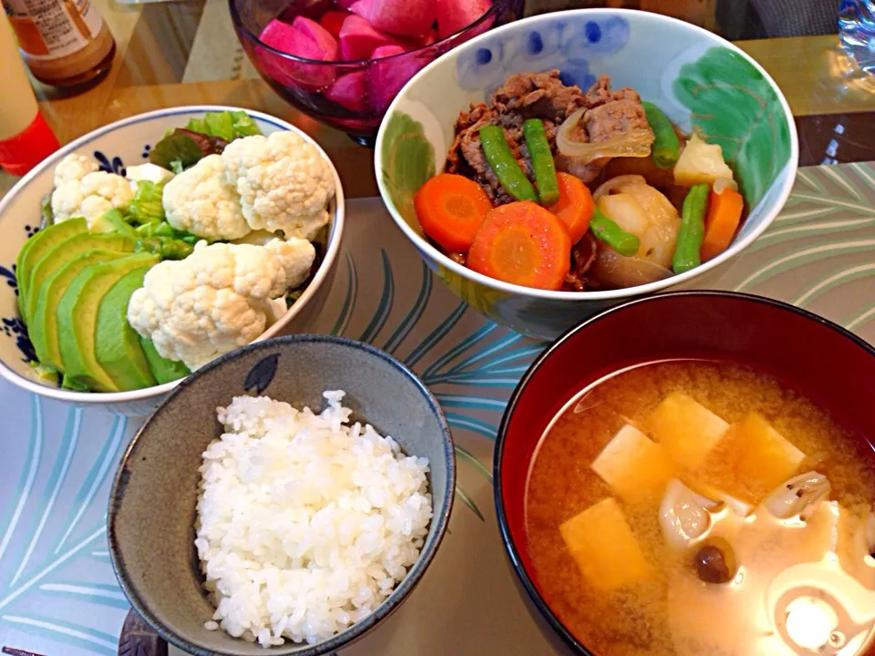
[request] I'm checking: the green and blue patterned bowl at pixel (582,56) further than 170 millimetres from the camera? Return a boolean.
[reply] true
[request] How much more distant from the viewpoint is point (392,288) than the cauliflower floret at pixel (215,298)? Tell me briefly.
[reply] About 59 millimetres further away.
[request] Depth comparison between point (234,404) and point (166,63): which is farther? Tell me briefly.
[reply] Point (166,63) is deeper.
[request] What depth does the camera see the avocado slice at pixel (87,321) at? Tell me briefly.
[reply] Close to 367 millimetres.
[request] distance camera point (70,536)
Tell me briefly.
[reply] 356 millimetres.
